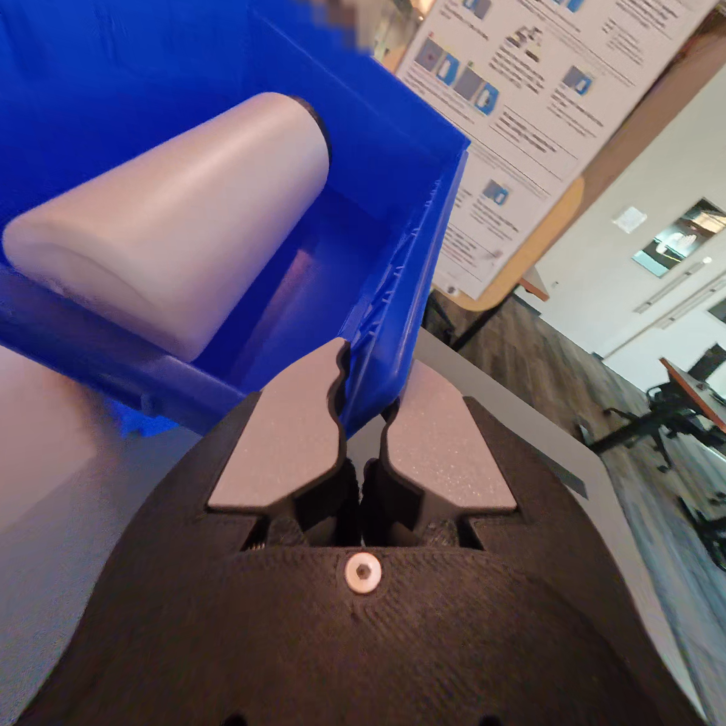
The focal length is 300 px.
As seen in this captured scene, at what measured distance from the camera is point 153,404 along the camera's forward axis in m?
0.113

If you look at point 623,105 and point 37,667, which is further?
point 623,105

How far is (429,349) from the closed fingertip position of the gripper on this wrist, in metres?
0.541

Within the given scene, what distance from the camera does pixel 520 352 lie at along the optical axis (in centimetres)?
307.6

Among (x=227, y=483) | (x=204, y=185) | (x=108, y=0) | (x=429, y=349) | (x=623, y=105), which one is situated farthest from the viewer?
(x=429, y=349)

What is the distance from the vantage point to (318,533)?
0.232 m

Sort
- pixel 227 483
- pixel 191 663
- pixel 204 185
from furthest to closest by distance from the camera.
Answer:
pixel 204 185 > pixel 227 483 > pixel 191 663

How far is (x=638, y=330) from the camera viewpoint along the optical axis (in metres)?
4.093

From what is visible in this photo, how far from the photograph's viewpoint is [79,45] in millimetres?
148

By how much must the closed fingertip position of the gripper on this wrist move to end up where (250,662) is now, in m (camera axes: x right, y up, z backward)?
(-0.013, -0.049, 0.104)

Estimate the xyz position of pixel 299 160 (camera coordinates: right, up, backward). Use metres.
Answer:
(-0.037, 0.119, -0.178)

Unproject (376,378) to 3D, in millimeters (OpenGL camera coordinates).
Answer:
(4, -5, -104)

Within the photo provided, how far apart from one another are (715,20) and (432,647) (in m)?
6.120

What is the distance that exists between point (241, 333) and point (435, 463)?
15.8 centimetres

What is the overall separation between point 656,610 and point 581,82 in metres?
0.754

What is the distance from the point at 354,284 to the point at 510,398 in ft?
1.902

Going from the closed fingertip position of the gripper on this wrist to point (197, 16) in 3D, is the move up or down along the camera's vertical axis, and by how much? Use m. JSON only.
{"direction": "up", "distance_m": 0.212}

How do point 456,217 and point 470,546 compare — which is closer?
point 470,546

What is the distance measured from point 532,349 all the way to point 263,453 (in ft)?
12.276

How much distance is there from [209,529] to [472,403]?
74mm

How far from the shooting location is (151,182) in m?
0.112

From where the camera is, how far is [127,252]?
0.327 ft

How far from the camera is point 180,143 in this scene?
13.2cm

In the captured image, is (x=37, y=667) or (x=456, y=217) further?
(x=456, y=217)

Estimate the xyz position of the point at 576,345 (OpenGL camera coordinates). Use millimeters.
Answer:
(3074, 248, -4395)

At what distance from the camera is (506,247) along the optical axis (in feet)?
1.510

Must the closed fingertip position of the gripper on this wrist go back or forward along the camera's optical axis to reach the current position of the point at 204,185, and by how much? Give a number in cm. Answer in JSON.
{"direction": "back", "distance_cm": 1.9}
